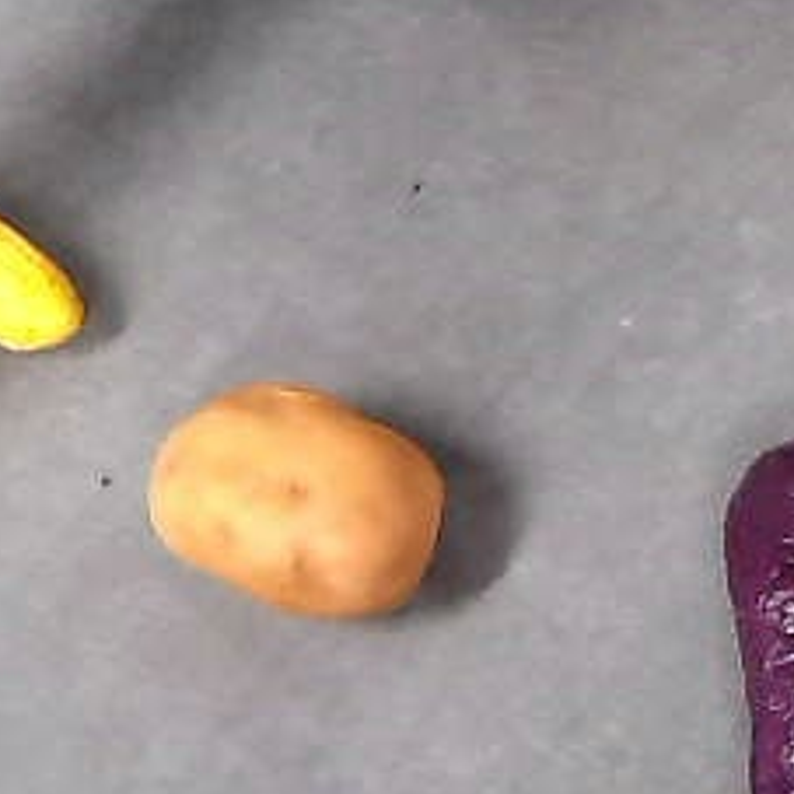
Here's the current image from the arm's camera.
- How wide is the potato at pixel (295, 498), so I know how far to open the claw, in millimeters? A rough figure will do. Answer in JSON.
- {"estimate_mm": 59}
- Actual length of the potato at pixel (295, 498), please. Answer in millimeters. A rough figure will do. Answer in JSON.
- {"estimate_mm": 84}
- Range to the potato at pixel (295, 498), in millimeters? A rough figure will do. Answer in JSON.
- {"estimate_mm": 430}
